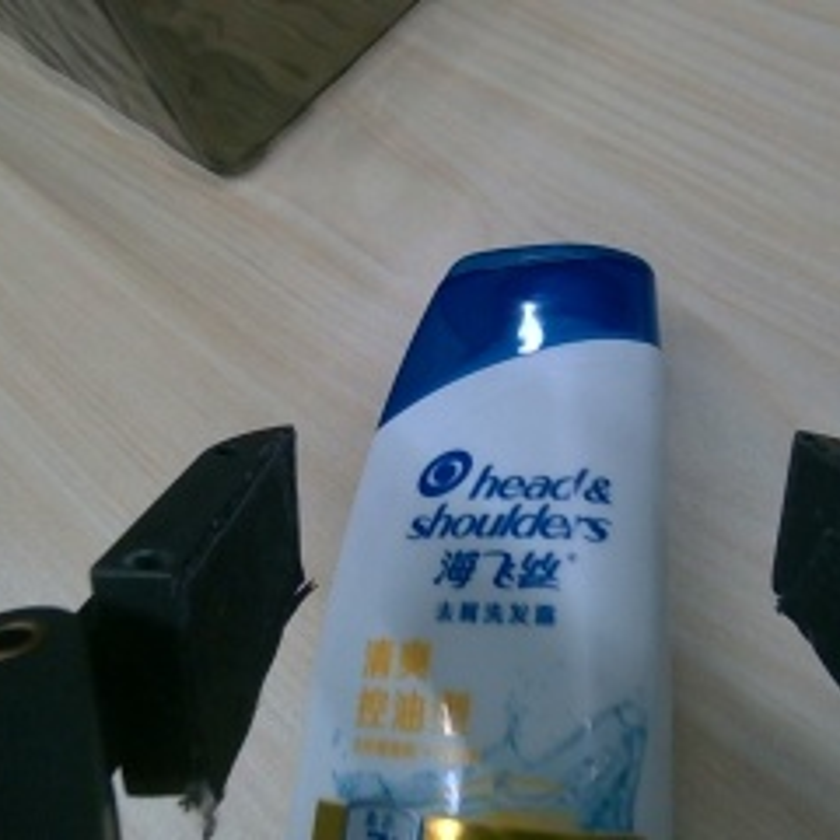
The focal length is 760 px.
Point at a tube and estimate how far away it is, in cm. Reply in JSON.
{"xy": [488, 726], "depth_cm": 10.9}
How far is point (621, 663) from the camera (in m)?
0.112
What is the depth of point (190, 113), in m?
0.186
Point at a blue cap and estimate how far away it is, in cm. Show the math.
Location: (530, 299)
Opposite edges: (411, 343), (654, 274)
Size in the image = sqrt((654 - 411)^2 + (343 - 274)^2) = 253 px
Actual size ≈ 4.8 cm
Distance = focal length * actual size / size in the image = 760 * 4.8 / 253 = 14.4 cm
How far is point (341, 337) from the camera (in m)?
0.182
